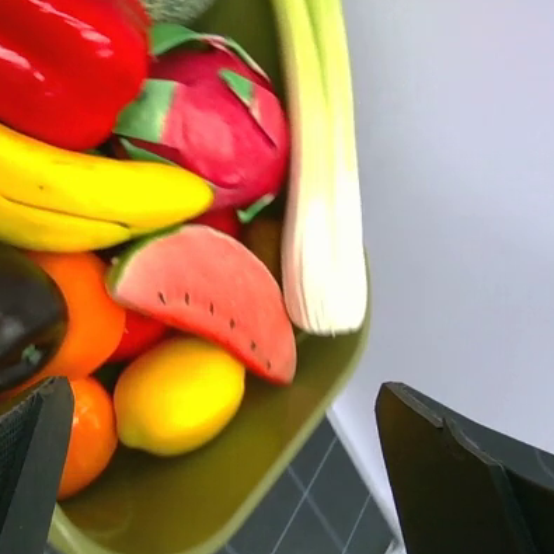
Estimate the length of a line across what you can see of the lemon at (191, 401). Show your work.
Real span ≈ 7.2 cm
Edge pixels: (120, 378), (233, 415)
Apparent span = √((233 − 120)² + (415 − 378)²) = 119 px
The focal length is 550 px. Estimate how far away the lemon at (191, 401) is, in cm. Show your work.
Distance from the camera = focal length × real span ÷ apparent span = 550 × 7.2 ÷ 119 = 33.3 cm
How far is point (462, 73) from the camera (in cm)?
35.2
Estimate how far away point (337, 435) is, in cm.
63.3
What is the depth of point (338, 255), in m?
0.34
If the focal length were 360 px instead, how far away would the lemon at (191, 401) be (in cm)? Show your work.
Distance from the camera = focal length × real span ÷ apparent span = 360 × 7.2 ÷ 119 = 21.8 cm
